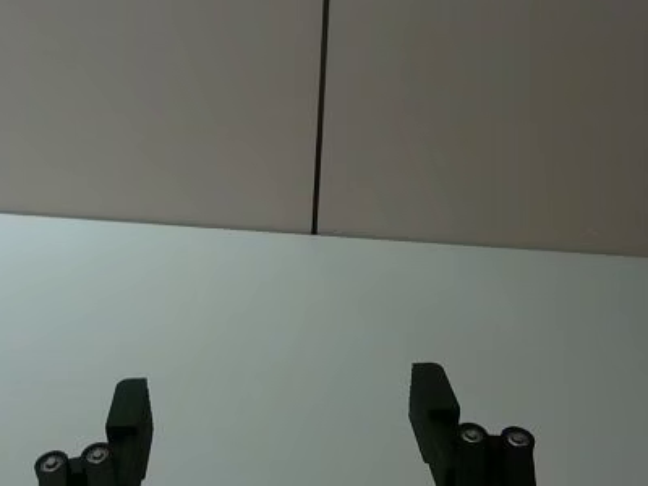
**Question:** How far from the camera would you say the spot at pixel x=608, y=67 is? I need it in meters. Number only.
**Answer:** 0.506

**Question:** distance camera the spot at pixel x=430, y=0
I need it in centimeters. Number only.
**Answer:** 47.8

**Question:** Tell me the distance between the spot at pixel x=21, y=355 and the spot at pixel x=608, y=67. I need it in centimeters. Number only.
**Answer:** 49.5

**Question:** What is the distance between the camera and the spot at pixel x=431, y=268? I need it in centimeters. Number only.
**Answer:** 56.5

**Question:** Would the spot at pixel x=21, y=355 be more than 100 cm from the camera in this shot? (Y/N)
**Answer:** N

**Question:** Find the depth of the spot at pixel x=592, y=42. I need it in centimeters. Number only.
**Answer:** 49.5

